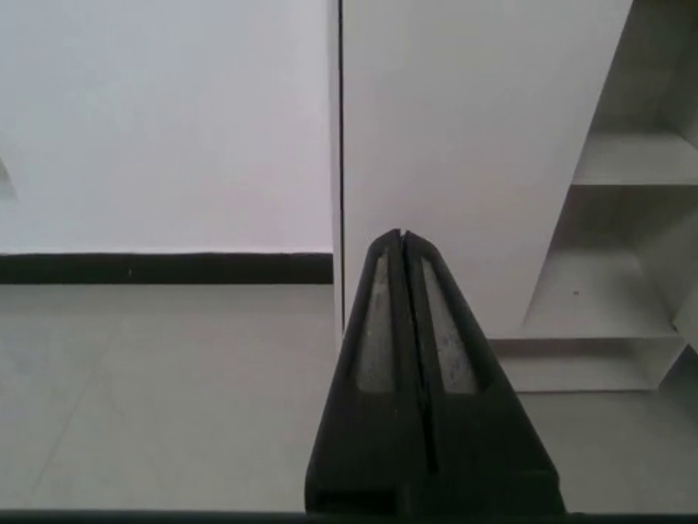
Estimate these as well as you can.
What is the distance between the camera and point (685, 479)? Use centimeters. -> about 49.4 cm
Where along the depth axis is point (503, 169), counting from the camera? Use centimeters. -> about 36.9 cm
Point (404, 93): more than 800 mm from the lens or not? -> no
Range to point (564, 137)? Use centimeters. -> about 35.4 cm
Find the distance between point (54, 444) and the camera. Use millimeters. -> about 513 mm
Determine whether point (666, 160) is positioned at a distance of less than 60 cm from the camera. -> yes
